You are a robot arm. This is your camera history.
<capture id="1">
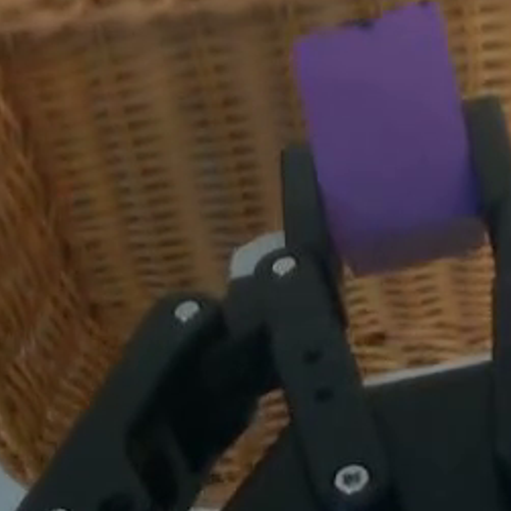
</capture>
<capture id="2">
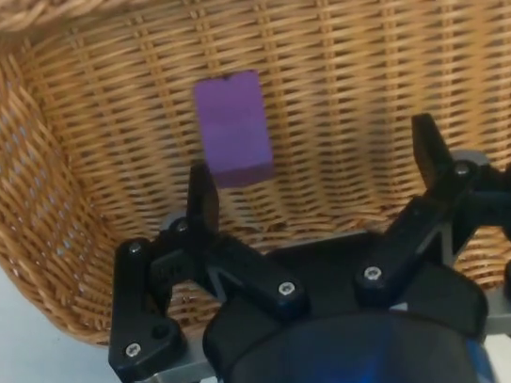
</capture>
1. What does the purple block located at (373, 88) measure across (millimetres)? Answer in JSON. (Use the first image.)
{"value_mm": 25}
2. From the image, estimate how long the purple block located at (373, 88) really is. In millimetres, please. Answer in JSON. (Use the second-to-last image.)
{"value_mm": 40}
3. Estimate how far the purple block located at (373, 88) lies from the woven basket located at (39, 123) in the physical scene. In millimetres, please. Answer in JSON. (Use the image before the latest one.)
{"value_mm": 199}
